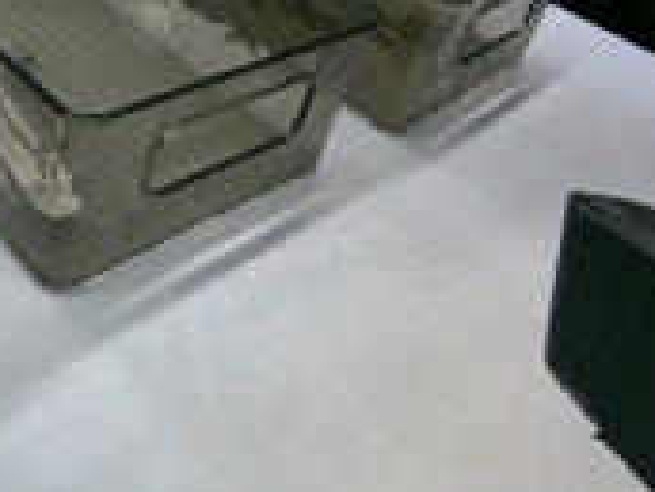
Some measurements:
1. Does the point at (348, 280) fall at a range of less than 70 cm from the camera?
Yep
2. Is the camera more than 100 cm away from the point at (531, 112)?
Nope
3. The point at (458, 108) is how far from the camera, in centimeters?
Around 45.9 cm
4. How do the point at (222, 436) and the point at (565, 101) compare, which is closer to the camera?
The point at (222, 436)
